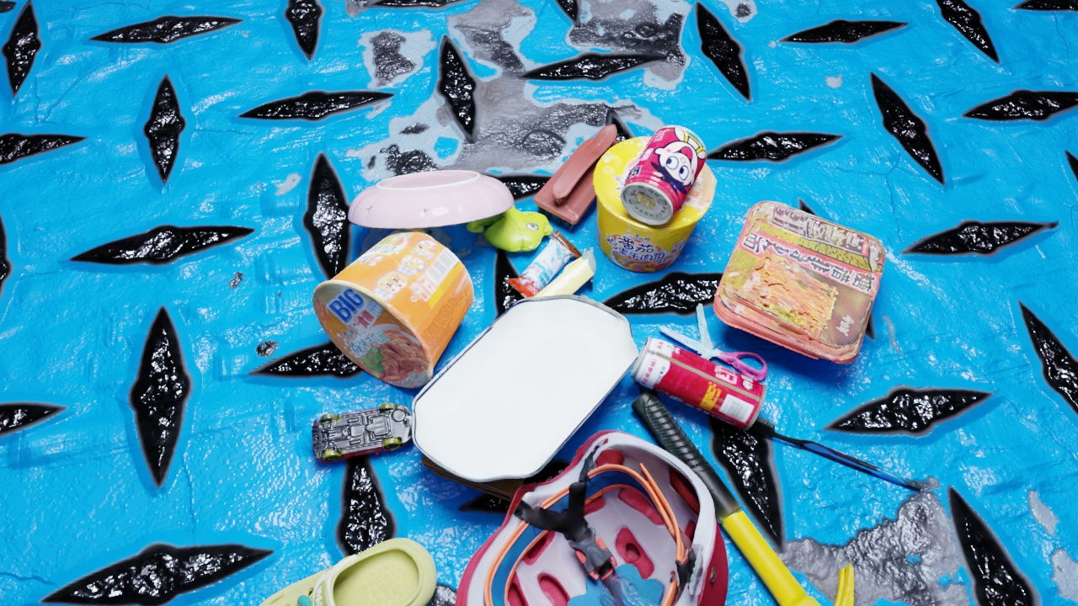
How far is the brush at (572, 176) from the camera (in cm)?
97.6
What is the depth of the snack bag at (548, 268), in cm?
92.5
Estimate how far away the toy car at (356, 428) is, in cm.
80.6
